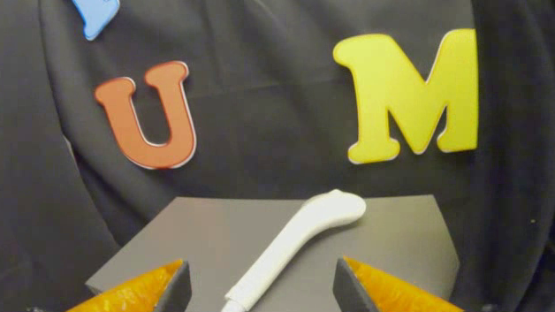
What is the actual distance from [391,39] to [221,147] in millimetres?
459

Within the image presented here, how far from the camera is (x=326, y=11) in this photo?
19.43 inches

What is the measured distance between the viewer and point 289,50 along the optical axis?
1.772ft

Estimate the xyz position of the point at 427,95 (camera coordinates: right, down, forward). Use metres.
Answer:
(0.304, -0.137, 0.507)

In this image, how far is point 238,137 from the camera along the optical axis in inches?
25.02

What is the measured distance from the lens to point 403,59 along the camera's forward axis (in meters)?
0.490

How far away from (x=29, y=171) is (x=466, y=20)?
110.4cm

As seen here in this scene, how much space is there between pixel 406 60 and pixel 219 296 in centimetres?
55.0

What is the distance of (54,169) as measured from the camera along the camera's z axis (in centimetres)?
59.0

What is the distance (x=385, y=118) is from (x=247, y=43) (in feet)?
1.102

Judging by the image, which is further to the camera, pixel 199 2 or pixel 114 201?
pixel 114 201

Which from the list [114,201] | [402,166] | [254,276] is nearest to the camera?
[254,276]

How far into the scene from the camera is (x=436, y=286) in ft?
0.803

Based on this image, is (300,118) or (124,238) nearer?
(300,118)

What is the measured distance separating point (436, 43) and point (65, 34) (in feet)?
3.009

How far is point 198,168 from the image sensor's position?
0.682 m

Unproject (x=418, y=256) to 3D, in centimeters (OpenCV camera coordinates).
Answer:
(17.4, 14.2, 29.9)

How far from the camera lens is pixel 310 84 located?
1.838 feet

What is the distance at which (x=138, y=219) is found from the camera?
0.754 meters

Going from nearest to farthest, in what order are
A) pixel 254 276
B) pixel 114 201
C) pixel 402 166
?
pixel 254 276
pixel 402 166
pixel 114 201

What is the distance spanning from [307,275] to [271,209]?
17.2 centimetres

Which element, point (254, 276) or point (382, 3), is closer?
point (254, 276)

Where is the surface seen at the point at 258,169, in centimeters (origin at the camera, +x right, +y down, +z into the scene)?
(-4.4, 3.5, 65.8)
